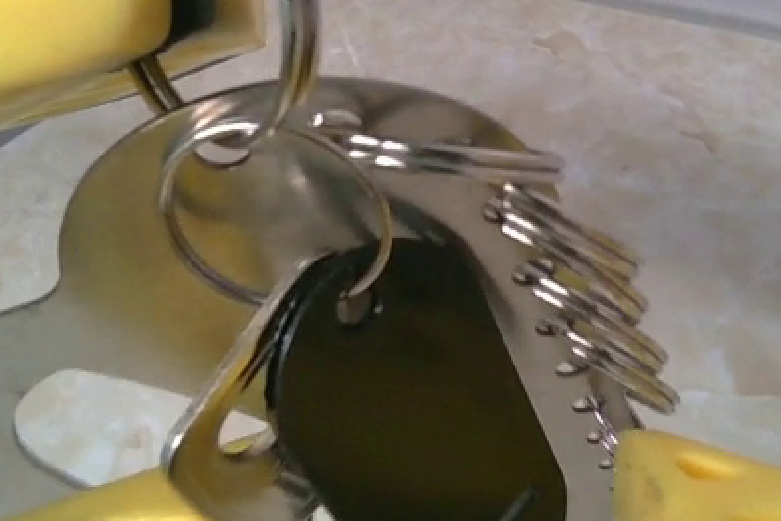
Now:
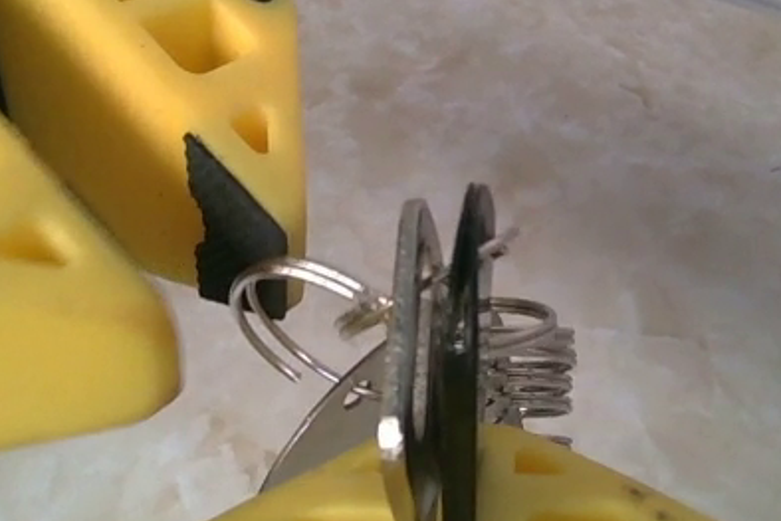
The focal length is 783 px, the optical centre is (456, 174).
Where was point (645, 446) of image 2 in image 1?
out of view
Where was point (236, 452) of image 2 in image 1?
out of view
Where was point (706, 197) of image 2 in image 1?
out of view
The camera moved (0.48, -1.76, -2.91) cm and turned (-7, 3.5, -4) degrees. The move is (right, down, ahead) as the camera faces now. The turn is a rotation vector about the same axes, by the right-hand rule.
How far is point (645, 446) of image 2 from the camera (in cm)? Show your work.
Same point in image 1: out of view, so can't triangulate
Estimated depth ~ 34.9 cm
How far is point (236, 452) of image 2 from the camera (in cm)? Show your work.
Same point in image 1: out of view, so can't triangulate
Estimated depth ~ 37.1 cm
